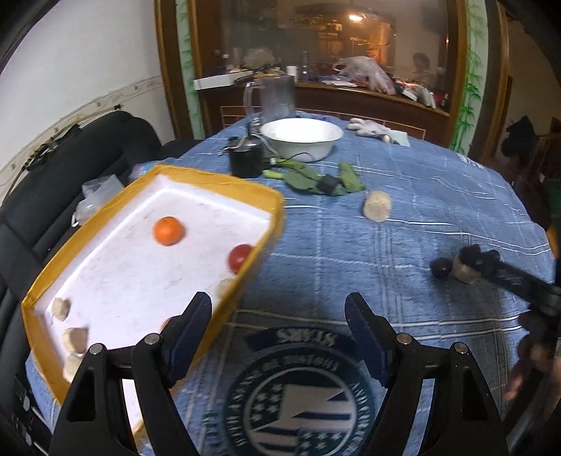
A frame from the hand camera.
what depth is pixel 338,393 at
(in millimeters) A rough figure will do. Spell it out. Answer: one hundred thirty-three millimetres
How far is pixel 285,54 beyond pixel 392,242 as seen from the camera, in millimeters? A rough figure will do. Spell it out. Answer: five hundred fifty-six millimetres
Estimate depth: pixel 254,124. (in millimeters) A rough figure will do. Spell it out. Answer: five hundred two millimetres
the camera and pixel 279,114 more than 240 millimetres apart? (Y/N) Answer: Y
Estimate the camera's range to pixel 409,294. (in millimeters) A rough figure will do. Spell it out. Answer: one hundred eighty-nine millimetres
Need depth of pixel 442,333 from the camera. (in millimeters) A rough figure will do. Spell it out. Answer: one hundred fifty-three millimetres
